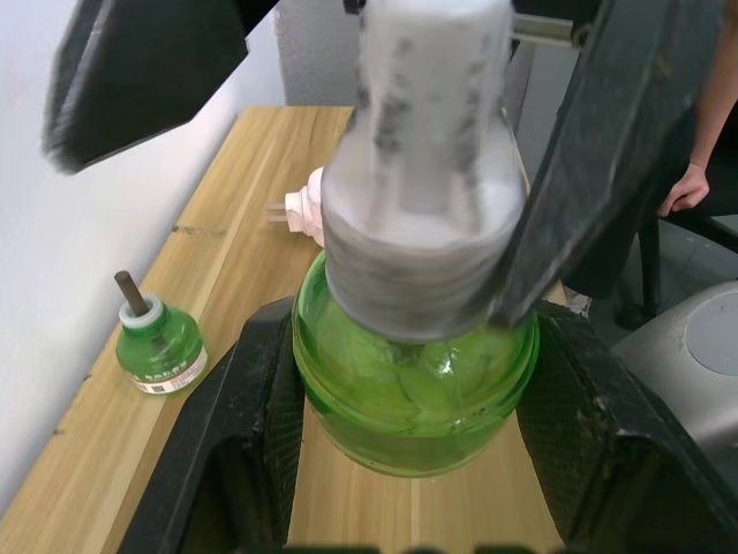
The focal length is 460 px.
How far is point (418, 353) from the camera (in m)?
0.07
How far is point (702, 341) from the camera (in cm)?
29.6
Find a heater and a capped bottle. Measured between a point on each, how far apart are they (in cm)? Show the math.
Heater: at (301, 209), depth: about 32.6 cm
Capped bottle: at (415, 392), depth: about 6.5 cm
Offset in the image plane: about 8.5 cm
Depth offset = 32.6 - 6.5 = 26.1 cm
Distance = sqrt(offset in the image plane^2 + depth offset^2) = sqrt(8.5^2 + 26.1^2) = 27.4 cm
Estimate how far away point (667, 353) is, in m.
0.31
